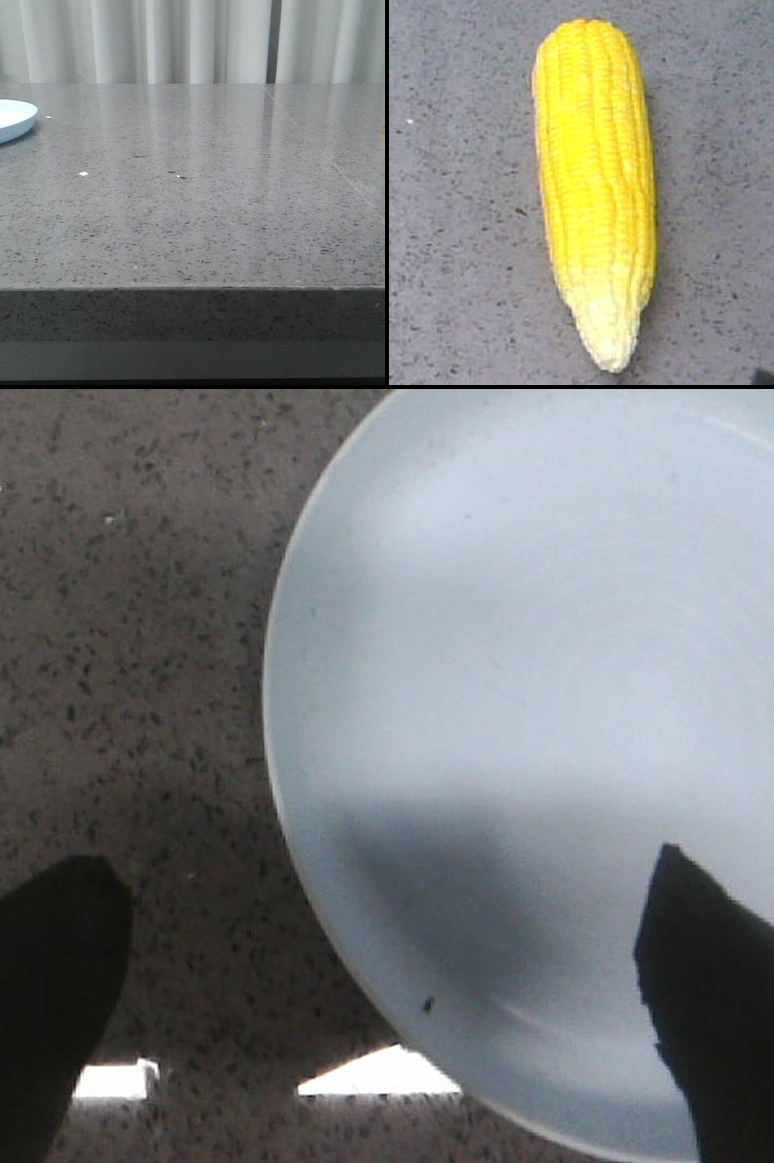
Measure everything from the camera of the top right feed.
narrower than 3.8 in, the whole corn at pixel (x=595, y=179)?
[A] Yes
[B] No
A
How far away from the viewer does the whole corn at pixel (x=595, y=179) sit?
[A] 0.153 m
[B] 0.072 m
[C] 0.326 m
C
